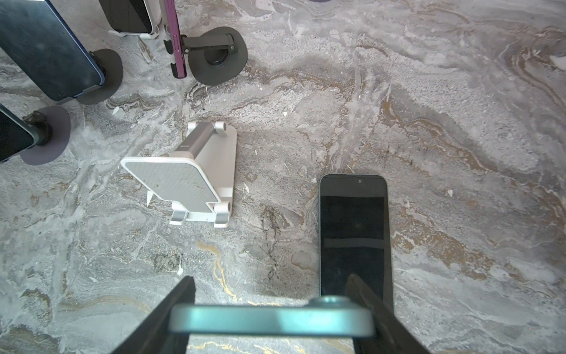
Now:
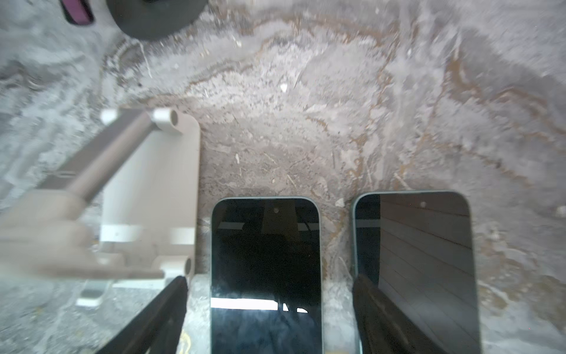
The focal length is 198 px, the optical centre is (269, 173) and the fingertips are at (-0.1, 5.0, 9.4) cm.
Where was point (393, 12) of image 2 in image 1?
[351, 74]
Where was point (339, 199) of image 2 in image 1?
[313, 178]
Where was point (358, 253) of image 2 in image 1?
[321, 210]
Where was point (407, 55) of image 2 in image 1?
[358, 98]
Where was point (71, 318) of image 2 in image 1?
[154, 238]
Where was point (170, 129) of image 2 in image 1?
[222, 133]
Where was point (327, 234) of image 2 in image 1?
[305, 198]
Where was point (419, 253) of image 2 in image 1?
[356, 210]
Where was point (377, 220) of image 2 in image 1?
[333, 191]
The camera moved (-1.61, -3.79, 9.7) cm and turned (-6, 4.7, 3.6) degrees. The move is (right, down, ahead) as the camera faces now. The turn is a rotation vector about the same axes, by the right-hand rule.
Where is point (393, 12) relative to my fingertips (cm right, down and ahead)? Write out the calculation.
Same point in image 1: (351, 74)
Lens distortion: small
Corrected for the turn = (351, 74) rotated by (6, -4.7, -3.6) degrees = (330, 45)
Parallax in x = 330 - 393 = -63 px
Pixels from centre = 330 - 269 = 61 px
Depth = (focal length · move right - pixels from centre · move ahead) / parallax = (198 · (-1.61) - 61 · 9.7) / (-63) = (-318.78 - 591.7) / (-63) = -910.48 / (-63) = 14.5 cm
Right of the camera ≈ 9.1 cm
Down from the camera ≈ -11.1 cm
From the fingertips = (right, down, depth) - fingertips = (9.1, -11.1, 14.5) - (-0.1, 5.0, 9.4) = (9.2, -16.1, 5.1) cm
Is that point where the fingertips would close? no
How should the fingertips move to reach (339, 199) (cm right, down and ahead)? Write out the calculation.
Same point in image 1: (313, 178)
Lens distortion: small
Corrected for the turn = (313, 178) rotated by (6, -4.7, -3.6) degrees = (296, 155)
Parallax in y = 155 - 199 = -44 px
Pixels from centre = 155 - 173 = -18 px
Depth = (focal length · move down - pixels from centre · move ahead) / parallax = (198 · (-3.79) - (-18) · 9.7) / (-44) = (-750.42 - (-174.6)) / (-44) = -575.82 / (-44) = 13.1 cm
Right of the camera = (x - centre x) · depth / focal length = (339 - 269) · 13.1 / 198 = 4.6 cm
Down from the camera = (y - centre y) · depth / focal length = (199 - 173) · 13.1 / 198 = 1.7 cm
From the fingertips = (right, down, depth) - fingertips = (4.6, 1.7, 13.1) - (-0.1, 5.0, 9.4) = (4.7, -3.3, 3.7) cm
Is that point where the fingertips would close? no
